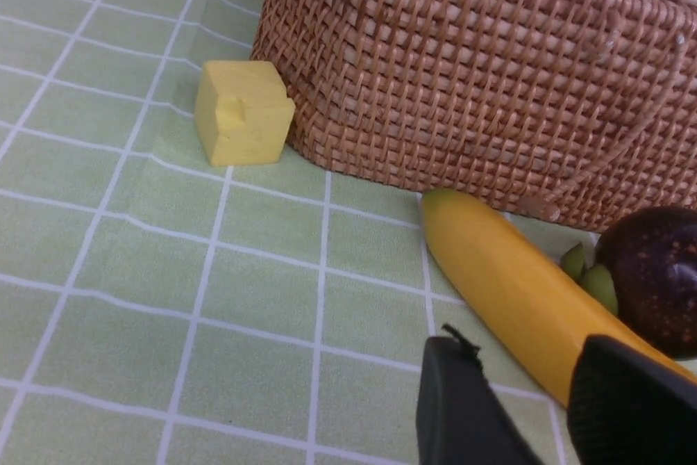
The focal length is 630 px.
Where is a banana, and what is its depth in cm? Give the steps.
Location: (529, 302)
Opposite edges: (518, 361), (578, 286)
Size in the image = sqrt((578 - 518)^2 + (361 - 286)^2) = 96 px
Real size: about 3.7 cm
Distance from the camera = focal length * real size / size in the image = 630 * 3.7 / 96 = 24.3 cm
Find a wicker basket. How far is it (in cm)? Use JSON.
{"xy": [505, 81], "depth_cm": 26.2}
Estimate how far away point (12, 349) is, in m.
0.202
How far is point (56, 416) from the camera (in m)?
0.191
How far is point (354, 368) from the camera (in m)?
0.232
